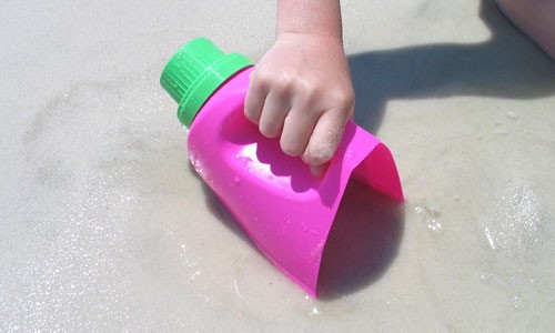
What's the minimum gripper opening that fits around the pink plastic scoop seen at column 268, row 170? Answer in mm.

107 mm or so.

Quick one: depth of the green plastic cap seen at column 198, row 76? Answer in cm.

The depth is 72.6 cm.

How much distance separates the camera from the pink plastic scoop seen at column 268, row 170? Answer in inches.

Close to 28.4 in.

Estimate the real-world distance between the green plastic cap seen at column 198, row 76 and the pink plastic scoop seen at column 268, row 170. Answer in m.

The distance is about 0.085 m.

